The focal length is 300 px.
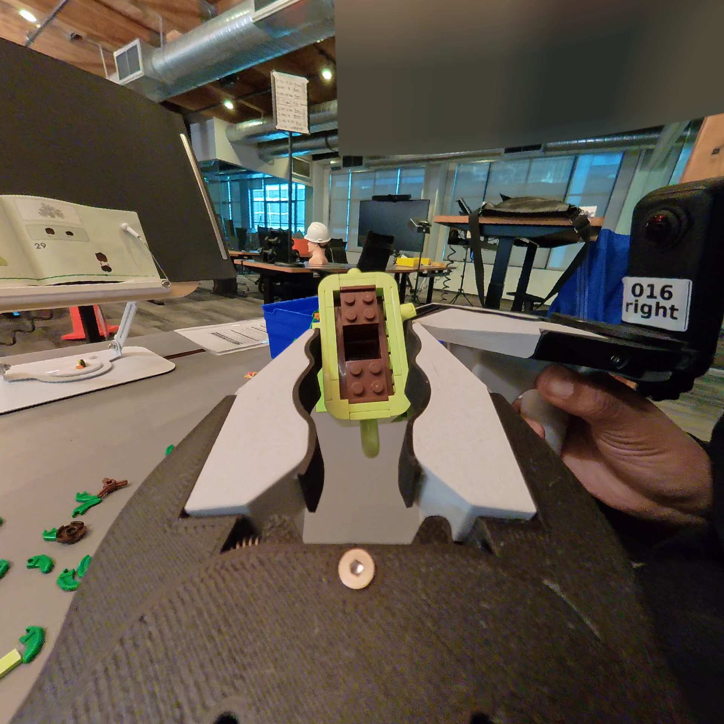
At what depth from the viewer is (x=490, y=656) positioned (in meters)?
0.041

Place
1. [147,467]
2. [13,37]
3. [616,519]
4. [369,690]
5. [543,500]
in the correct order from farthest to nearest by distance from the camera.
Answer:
[13,37] > [147,467] > [616,519] > [543,500] > [369,690]

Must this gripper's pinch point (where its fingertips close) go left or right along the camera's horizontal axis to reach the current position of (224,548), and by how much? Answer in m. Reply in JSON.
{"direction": "left", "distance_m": 0.026}

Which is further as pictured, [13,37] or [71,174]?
[13,37]

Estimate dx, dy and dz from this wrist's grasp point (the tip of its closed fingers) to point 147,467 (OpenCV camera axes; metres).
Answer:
(-0.205, 0.115, 0.138)

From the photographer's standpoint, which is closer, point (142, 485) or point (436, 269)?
point (142, 485)

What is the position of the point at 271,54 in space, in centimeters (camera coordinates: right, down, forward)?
(-89.5, -303.1, 299.7)

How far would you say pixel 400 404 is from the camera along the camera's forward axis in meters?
0.122

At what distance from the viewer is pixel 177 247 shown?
48.0 centimetres

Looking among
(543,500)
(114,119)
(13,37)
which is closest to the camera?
(543,500)

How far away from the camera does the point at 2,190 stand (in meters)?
0.335

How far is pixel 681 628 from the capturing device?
14.8 centimetres

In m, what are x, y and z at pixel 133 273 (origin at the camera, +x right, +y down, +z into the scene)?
(-0.319, -0.123, 0.424)

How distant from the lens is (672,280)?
0.174 metres

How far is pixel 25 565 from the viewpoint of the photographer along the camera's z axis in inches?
7.82

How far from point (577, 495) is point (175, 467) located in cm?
9.1

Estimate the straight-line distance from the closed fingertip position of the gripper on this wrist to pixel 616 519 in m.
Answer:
0.197

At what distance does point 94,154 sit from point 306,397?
1.784ft

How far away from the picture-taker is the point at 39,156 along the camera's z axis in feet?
1.195

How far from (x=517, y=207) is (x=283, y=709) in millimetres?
1734

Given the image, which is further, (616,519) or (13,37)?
(13,37)

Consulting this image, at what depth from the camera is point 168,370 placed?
0.490m

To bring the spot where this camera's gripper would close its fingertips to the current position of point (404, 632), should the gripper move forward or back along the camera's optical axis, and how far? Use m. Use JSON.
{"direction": "back", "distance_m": 0.109}

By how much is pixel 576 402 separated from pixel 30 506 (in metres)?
0.396

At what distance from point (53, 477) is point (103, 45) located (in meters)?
6.459

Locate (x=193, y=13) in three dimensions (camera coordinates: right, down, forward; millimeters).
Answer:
(-1980, -4086, 3564)

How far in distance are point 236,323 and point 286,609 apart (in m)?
0.832
